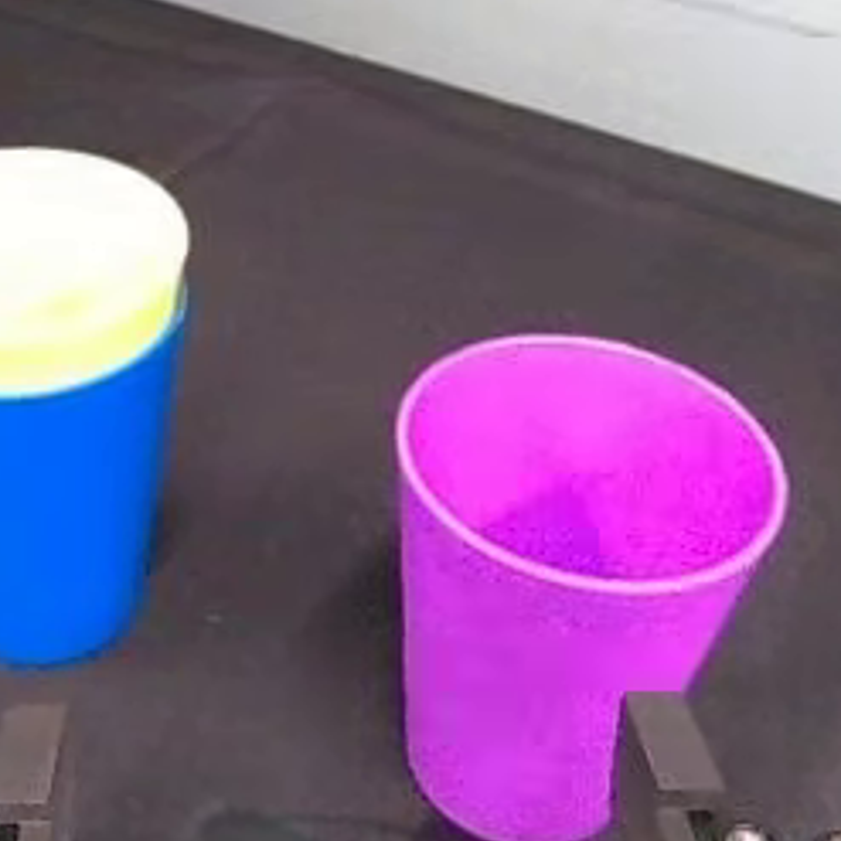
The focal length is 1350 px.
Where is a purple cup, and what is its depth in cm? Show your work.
Location: (597, 498)
Edges: (413, 767), (655, 356)
Size in pixels = sqrt((655 - 413)^2 + (767 - 356)^2) = 477 px
True size: about 8.9 cm
Depth = focal length * true size / size in pixels = 1350 * 8.9 / 477 = 25.2 cm
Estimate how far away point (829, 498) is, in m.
0.336
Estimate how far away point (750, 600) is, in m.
0.307
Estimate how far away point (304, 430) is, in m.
0.350
